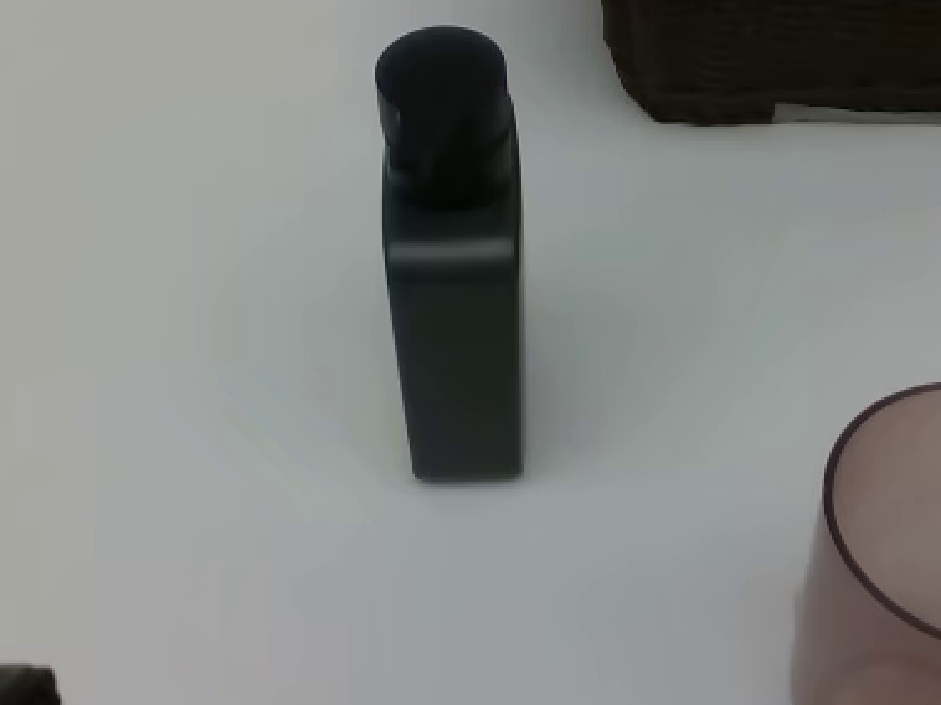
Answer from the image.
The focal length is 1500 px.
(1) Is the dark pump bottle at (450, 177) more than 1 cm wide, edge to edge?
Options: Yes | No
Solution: Yes
